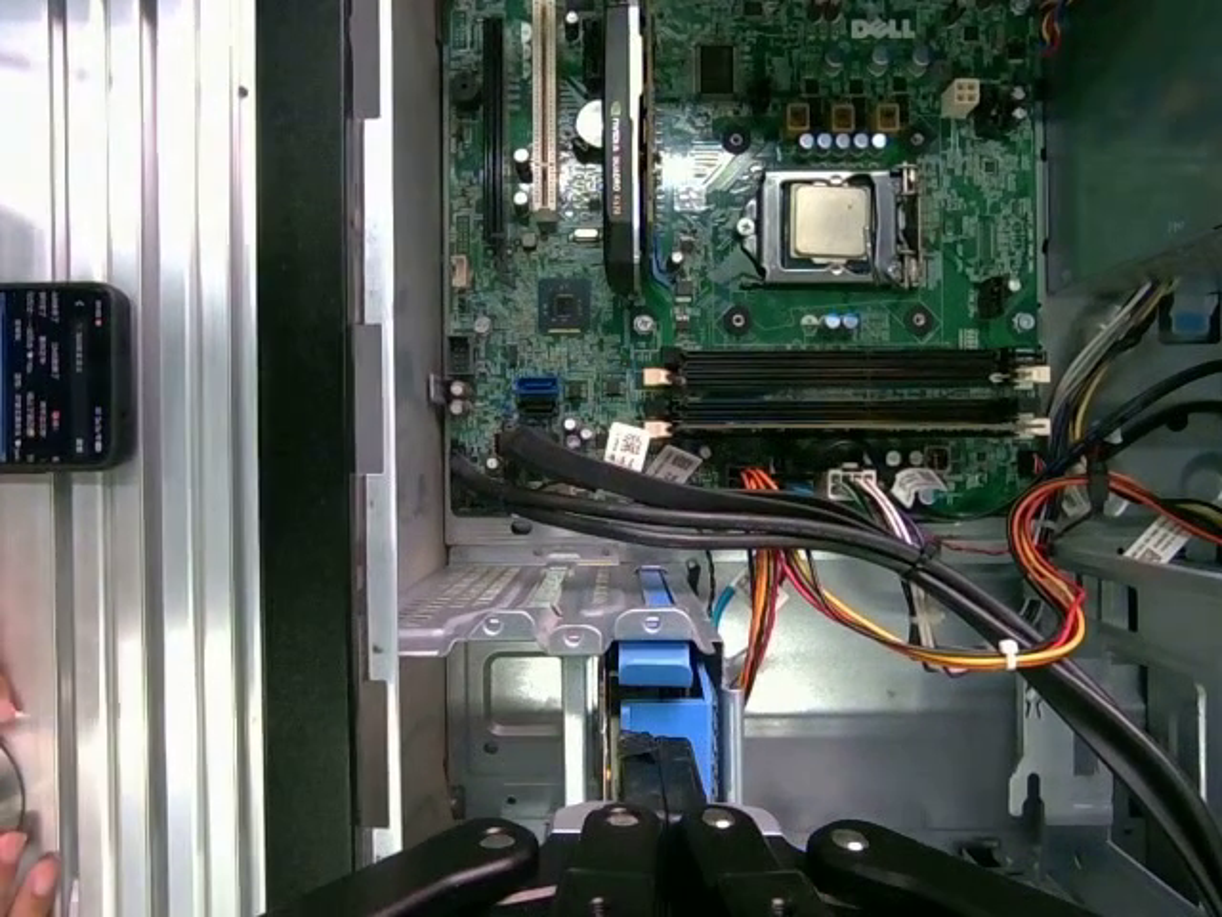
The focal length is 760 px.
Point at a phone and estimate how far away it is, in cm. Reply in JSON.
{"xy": [65, 344], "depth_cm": 31.6}
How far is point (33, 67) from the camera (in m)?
0.329
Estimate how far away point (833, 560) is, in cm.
32.9
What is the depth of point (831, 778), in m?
0.327
